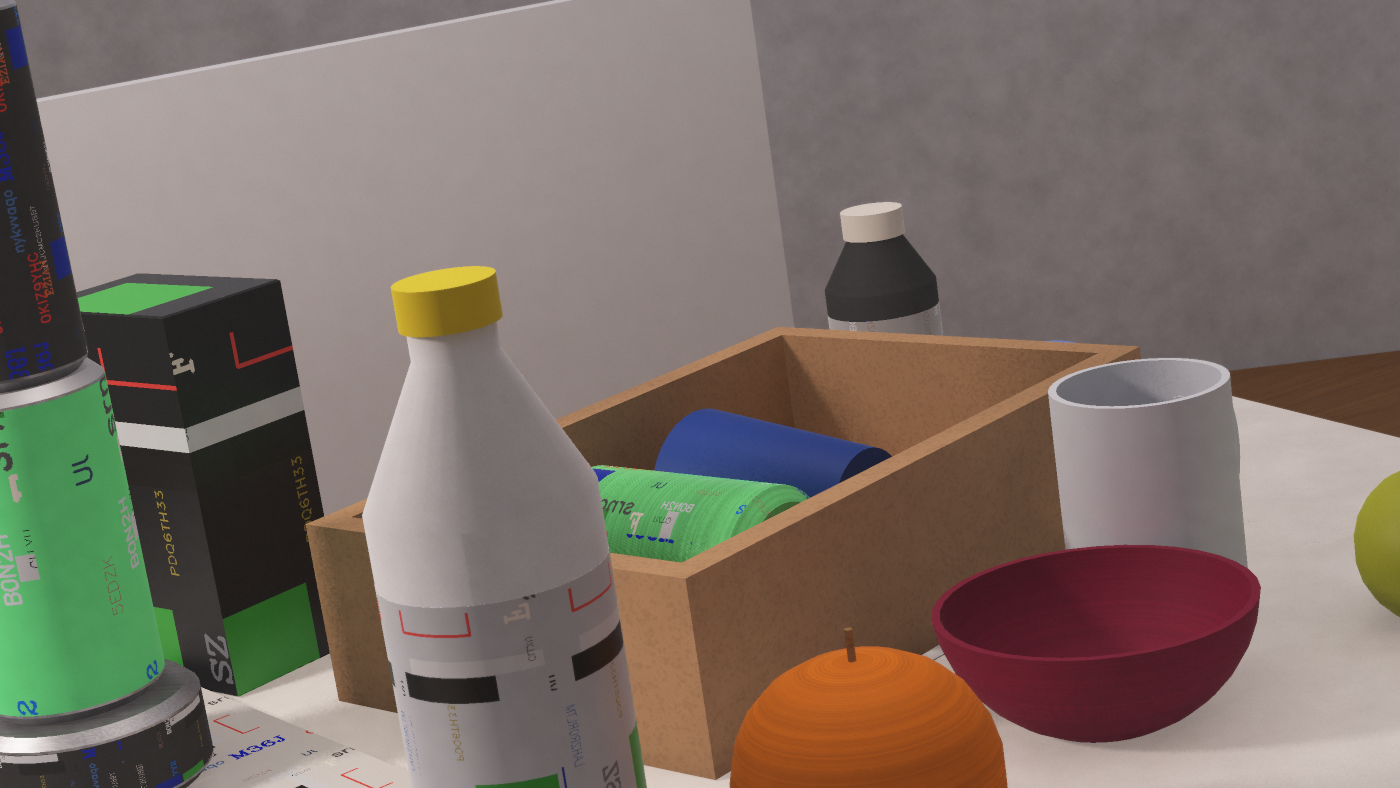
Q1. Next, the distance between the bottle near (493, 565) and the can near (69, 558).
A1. roughly 251 mm

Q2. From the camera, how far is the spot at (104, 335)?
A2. Its depth is about 1026 mm.

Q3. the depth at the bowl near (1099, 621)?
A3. Its depth is about 932 mm.

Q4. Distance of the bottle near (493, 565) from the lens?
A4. Approximately 703 mm.

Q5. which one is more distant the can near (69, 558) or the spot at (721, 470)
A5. The spot at (721, 470) is further away.

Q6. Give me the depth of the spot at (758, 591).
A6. The camera is 897 mm from the spot at (758, 591).

